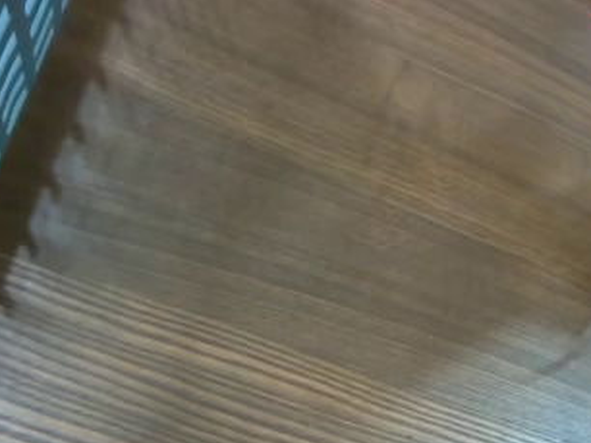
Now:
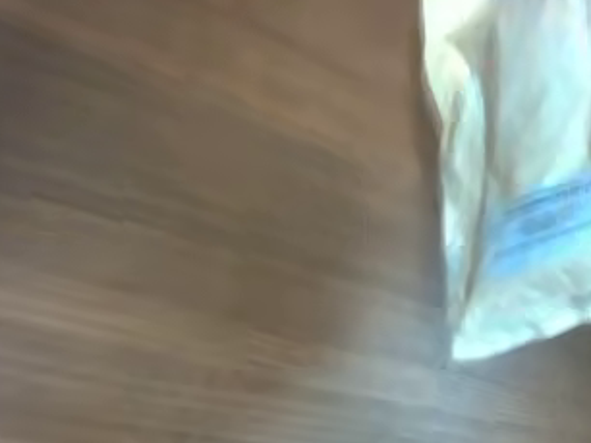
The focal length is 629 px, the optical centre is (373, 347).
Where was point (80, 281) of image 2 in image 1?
[289, 346]
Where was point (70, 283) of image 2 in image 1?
[281, 347]
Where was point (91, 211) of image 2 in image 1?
[304, 289]
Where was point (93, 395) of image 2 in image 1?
out of view
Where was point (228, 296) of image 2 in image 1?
[407, 367]
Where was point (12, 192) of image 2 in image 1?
[247, 271]
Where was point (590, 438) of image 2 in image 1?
out of view
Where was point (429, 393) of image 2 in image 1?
out of view
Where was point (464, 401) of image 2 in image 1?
out of view
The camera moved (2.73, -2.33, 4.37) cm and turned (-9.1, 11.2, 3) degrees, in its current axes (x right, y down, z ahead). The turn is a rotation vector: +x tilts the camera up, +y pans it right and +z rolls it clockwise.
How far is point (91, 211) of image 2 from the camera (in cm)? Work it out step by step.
In image 1: (304, 289)
Lens distortion: small
Without the rotation = (304, 289) rotated by (9.1, -11.2, -3) degrees = (165, 188)
Disparity in x = 165 − 91 = 74 px
Pixels from centre = 165 − 373 = -208 px
Depth = (focal length × move right − pixels from centre × move ahead) / disparity = (629 × 2.73 − (-208) × 4.37) / 74 = (1717.17 − (-908.96)) / 74 = 2626.13 / 74 = 35.5 cm
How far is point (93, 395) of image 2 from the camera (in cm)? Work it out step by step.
In image 1: out of view, so can't triangulate
Depth ≈ 36.1 cm
